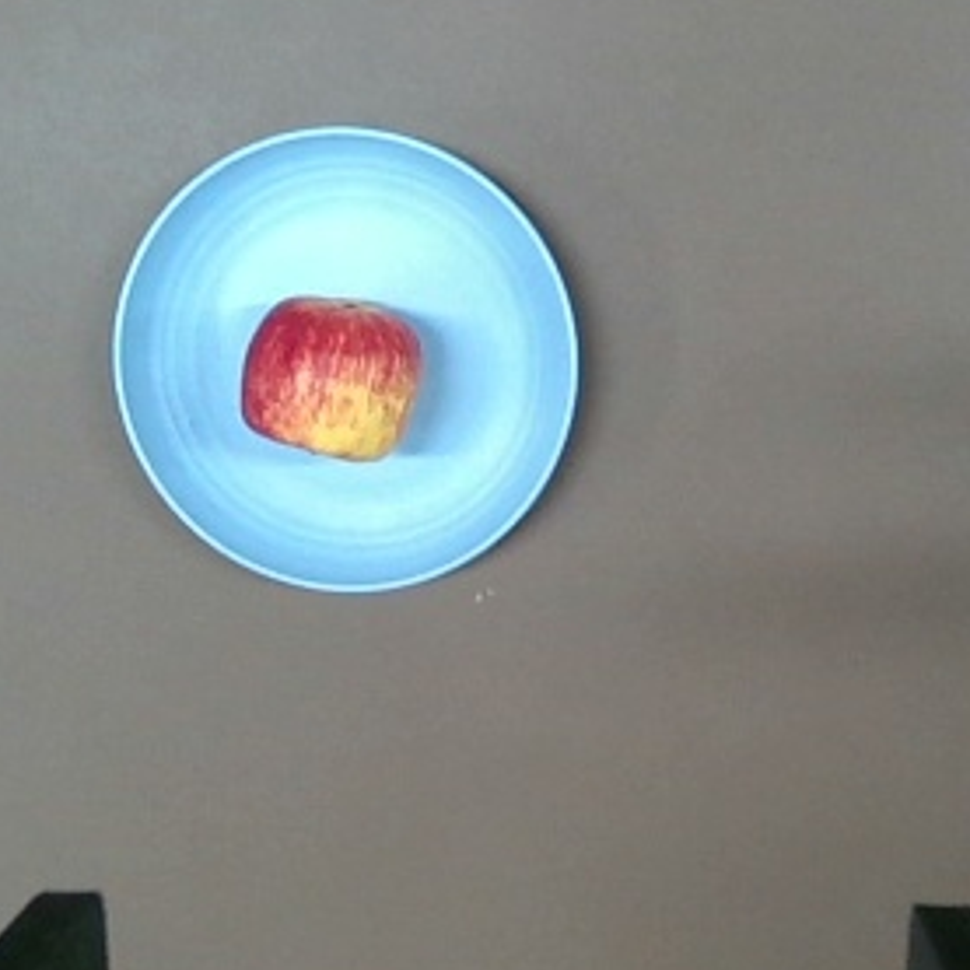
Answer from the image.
**Question:** Measure the width of the apple near (330, 376) from the image.
A: 3 cm
B: 7 cm
**Answer:** B

**Question:** What's the distance between the apple near (330, 376) and the blue plate near (481, 439)?
A: 9 cm
B: 40 cm
C: 24 cm
D: 15 cm
**Answer:** A

